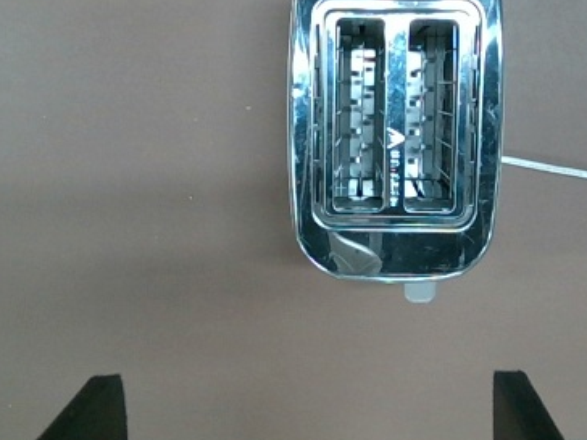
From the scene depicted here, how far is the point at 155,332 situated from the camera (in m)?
0.69

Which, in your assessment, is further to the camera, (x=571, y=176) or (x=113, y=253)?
(x=113, y=253)

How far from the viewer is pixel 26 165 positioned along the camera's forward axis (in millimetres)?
666

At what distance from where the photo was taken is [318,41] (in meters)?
0.43

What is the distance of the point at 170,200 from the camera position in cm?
65.8

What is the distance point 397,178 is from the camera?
45.2cm

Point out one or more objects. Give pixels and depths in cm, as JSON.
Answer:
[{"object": "toaster", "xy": [395, 129], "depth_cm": 44.3}]

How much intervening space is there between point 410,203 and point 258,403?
1.078ft

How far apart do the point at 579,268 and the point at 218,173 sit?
1.256ft

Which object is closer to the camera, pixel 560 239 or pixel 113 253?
pixel 560 239

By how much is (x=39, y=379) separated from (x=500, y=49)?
1.925 ft

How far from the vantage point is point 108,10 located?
24.58 inches

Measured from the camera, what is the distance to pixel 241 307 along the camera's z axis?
2.209 feet

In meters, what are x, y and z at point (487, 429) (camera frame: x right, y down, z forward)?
(0.208, 0.223, 0.671)

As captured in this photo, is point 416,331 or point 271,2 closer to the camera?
point 271,2

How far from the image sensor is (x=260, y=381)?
0.69 metres

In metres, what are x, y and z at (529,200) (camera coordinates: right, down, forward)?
(0.239, -0.019, 0.615)

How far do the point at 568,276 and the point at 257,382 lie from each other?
0.34m
